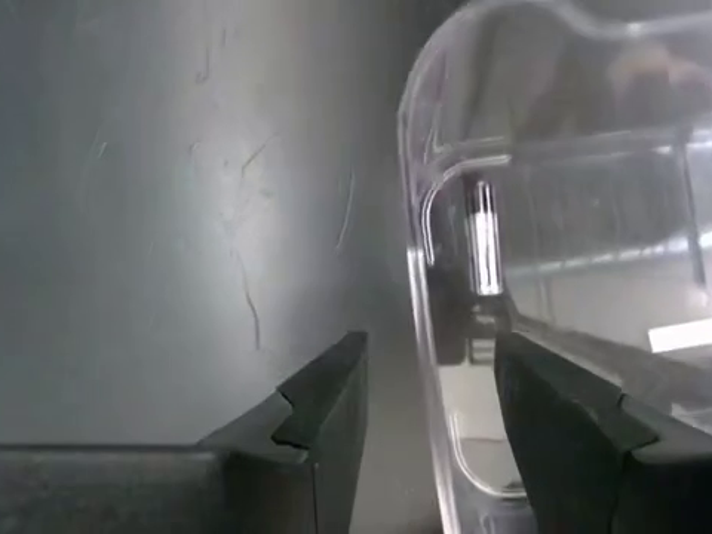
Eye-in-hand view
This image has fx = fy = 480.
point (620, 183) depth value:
20.8 centimeters.
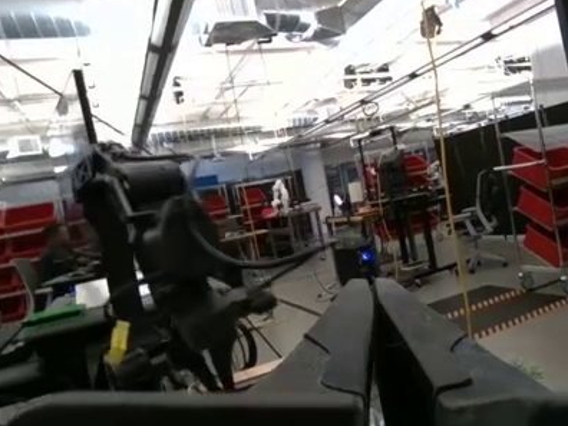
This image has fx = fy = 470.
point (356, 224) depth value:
573.9 centimeters.
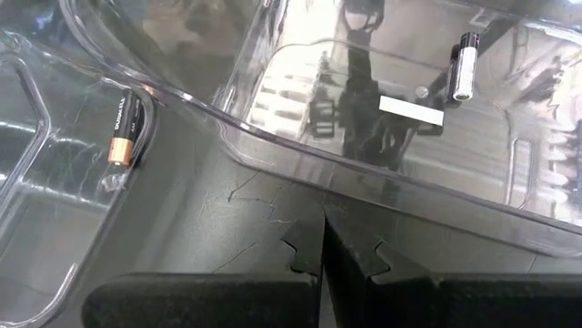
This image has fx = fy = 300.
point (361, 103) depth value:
19.4 centimeters.
